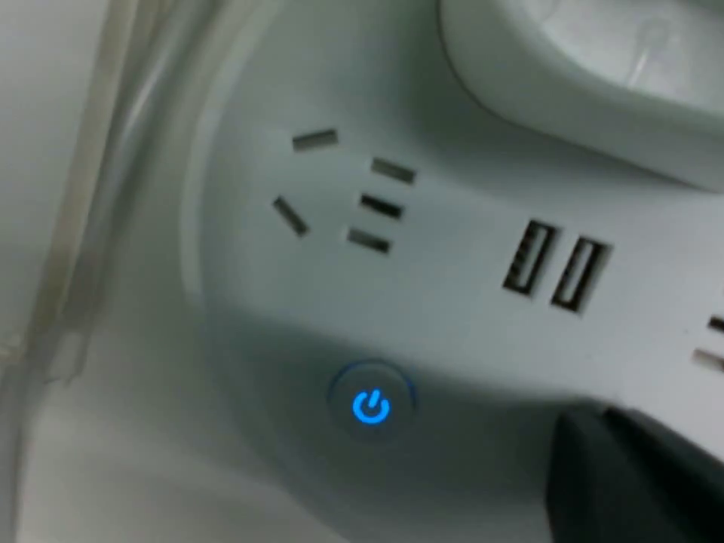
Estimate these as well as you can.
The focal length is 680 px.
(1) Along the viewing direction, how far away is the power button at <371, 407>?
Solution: 12.4 cm
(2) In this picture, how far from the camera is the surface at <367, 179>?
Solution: 11.6 cm
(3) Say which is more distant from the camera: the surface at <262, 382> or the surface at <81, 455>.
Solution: The surface at <81, 455>
